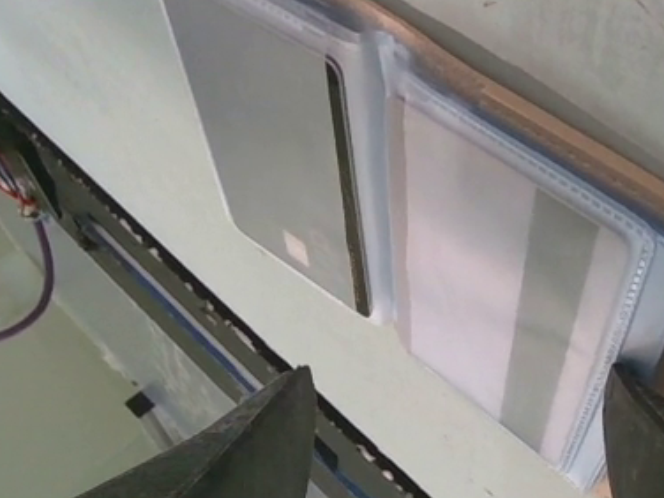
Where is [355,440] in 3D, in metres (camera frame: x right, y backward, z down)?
(0.012, -0.344, 0.087)

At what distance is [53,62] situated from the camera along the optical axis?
0.356 meters

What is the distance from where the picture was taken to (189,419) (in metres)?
0.766

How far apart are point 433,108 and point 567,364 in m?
0.058

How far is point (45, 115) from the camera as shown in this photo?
43.7cm

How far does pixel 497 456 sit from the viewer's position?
0.744 feet

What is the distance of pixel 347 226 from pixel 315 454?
0.246 m

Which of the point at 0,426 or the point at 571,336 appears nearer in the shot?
the point at 571,336

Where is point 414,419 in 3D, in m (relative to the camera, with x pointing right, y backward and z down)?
(0.029, -0.267, 0.060)

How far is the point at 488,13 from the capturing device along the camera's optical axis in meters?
0.122

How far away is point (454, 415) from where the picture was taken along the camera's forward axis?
0.766 feet

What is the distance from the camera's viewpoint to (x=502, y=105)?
0.125 metres

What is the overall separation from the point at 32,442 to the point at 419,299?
1.604 meters

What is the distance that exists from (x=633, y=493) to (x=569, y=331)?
1.35 inches

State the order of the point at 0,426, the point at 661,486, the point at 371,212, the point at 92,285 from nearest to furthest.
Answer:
the point at 661,486
the point at 371,212
the point at 92,285
the point at 0,426

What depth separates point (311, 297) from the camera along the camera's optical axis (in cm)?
27.4

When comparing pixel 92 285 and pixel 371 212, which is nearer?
pixel 371 212
